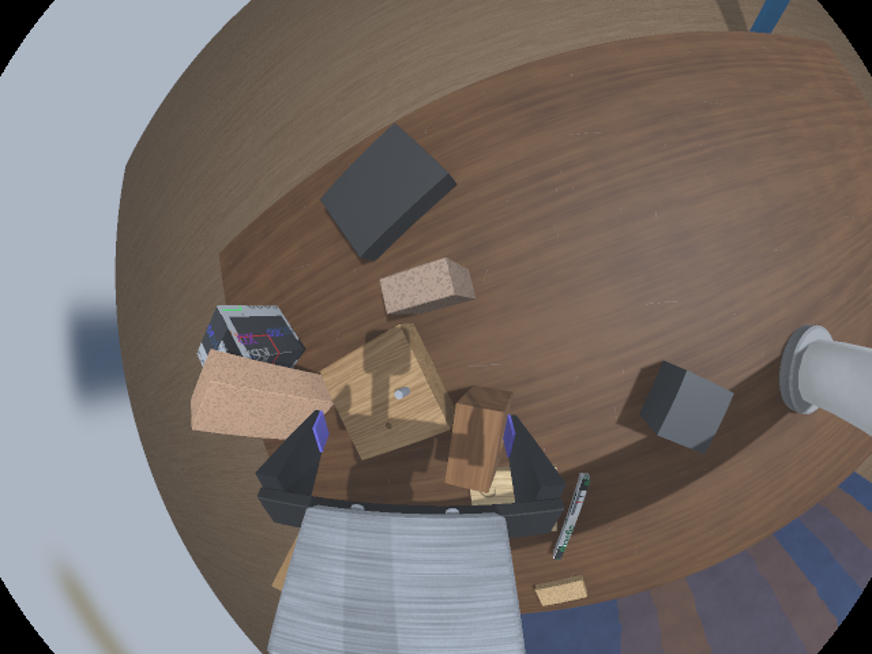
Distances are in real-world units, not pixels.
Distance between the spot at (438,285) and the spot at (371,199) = 126mm
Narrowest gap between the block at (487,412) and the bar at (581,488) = 78mm
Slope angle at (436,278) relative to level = 0 deg
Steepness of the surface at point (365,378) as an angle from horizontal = 0 deg
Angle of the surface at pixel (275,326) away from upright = 0 deg
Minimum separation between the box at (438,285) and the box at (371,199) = 49mm
